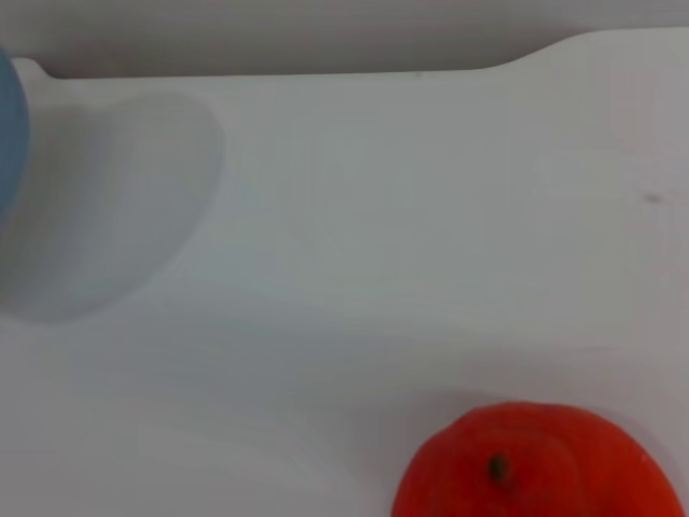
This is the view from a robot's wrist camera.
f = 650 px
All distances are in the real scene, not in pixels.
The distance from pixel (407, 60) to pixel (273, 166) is 111 mm.
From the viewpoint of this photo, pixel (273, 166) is 383 mm away.
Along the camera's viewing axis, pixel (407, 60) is 412 mm out.
